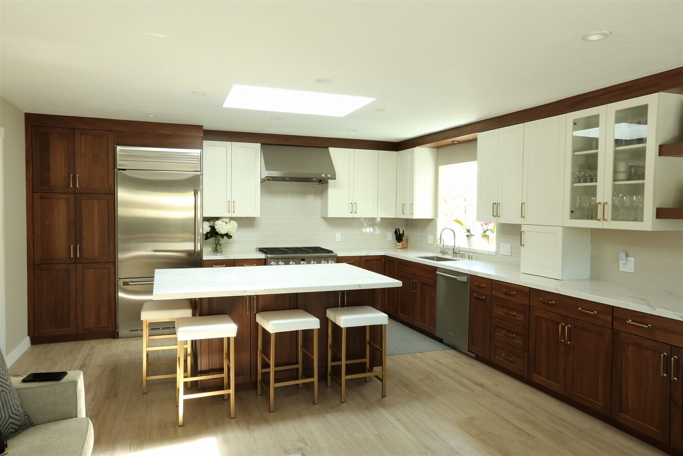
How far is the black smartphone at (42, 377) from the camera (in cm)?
230.3
